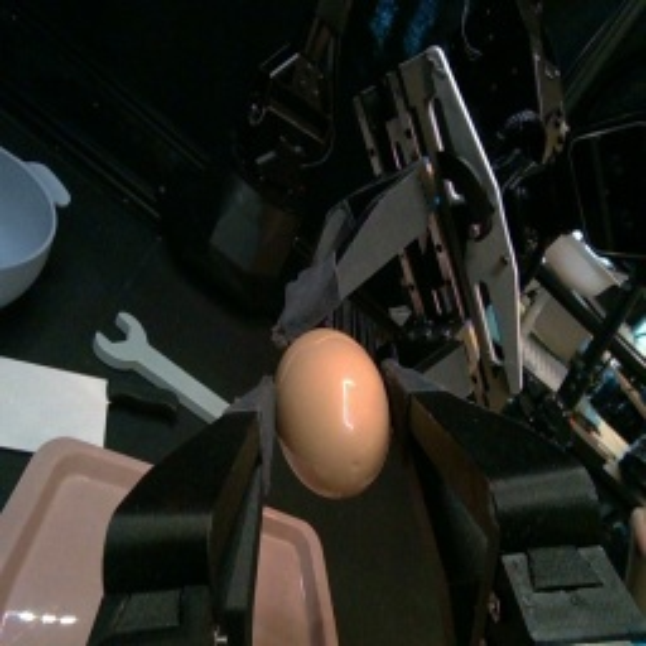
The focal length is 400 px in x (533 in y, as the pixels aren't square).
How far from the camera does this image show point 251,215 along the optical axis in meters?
0.398

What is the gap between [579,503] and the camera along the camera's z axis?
7.2 centimetres

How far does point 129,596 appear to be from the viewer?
0.069 metres

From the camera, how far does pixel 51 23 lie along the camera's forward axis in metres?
0.493
